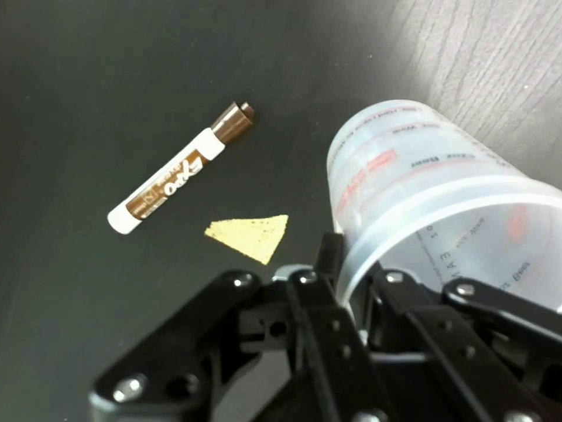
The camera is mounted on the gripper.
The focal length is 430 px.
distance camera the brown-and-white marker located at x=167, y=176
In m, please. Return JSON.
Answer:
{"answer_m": 0.277}
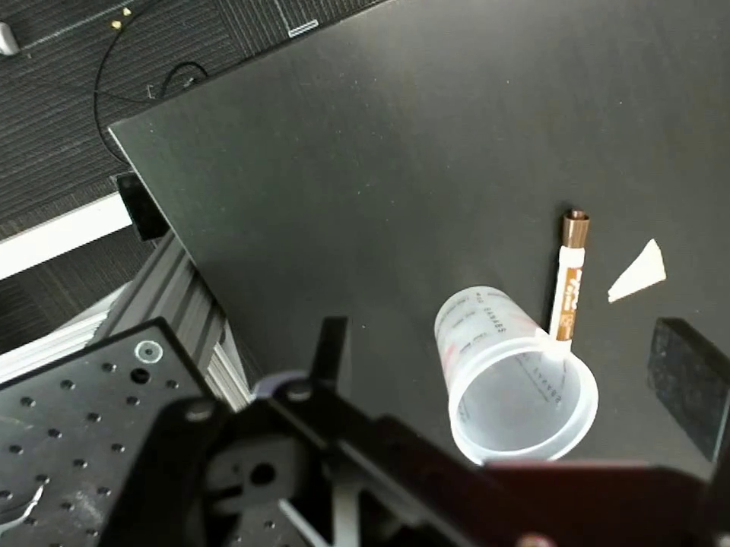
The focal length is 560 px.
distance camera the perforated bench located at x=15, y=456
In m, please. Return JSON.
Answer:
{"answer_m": 0.343}
